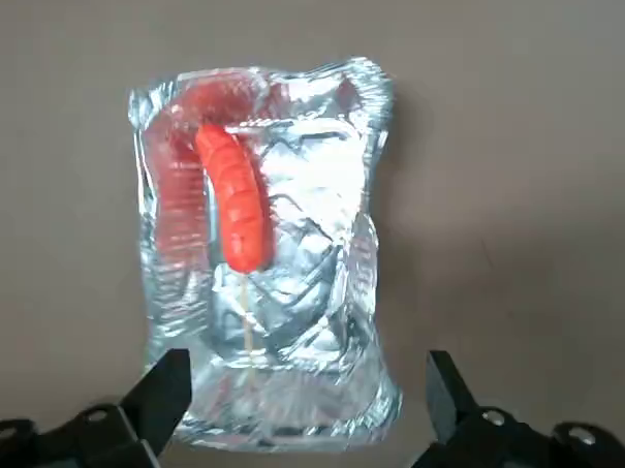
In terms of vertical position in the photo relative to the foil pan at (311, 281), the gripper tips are further down.
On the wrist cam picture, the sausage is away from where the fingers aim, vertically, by 53mm up.
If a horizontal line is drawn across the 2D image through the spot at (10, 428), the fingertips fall above it.
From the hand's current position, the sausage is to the left.
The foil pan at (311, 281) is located 111mm from the end effector's fingertips.
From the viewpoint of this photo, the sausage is 263mm away.
